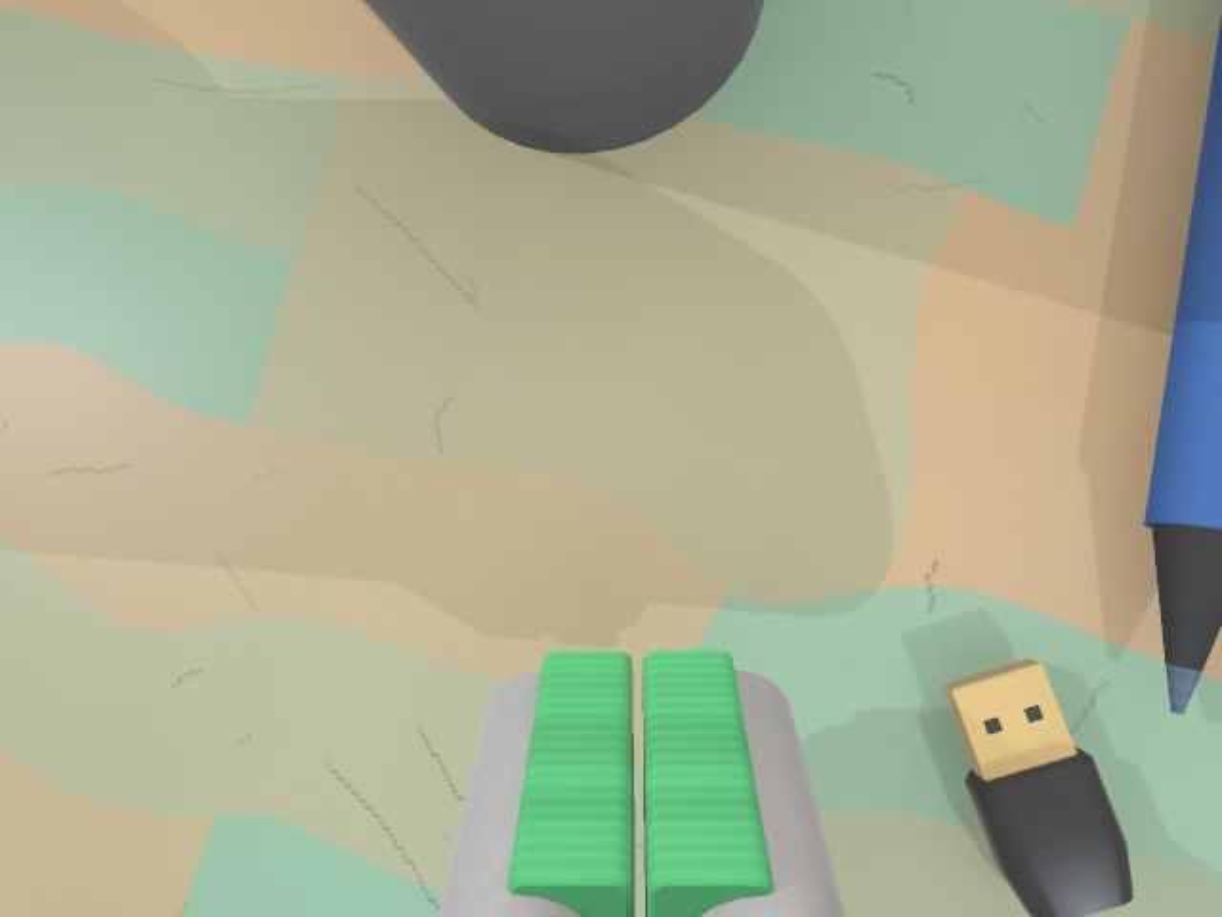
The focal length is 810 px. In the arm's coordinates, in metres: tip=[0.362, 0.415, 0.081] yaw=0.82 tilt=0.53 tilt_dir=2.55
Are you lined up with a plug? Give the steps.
Plug: pixel (1039, 795)
Going straight down, the gripper lands at: (654, 701)
Gap right in the image ≈ 0.048 m
Gap up in the image ≈ -0.009 m
Image right, in the arm's axes = (cos(yaw), sin(yaw)) = (cos(0.82), sin(0.82)) = (0.682, 0.731)
Image up, in the arm's axes = (-sin(yaw), cos(yaw)) = (-0.731, 0.682)
Move = gap right · image right + gap up · image up = 0.048 · (0.682, 0.731) + (-0.009) · (-0.731, 0.682) = (0.039, 0.029) m
Target = tip + move = (0.362, 0.415) + (0.039, 0.029) = (0.401, 0.444) m
Length of the move = √(0.039² + 0.029²) = 0.049 m
Lined up (within 0.02 m)? 0.049 ≥ 0.02, so no
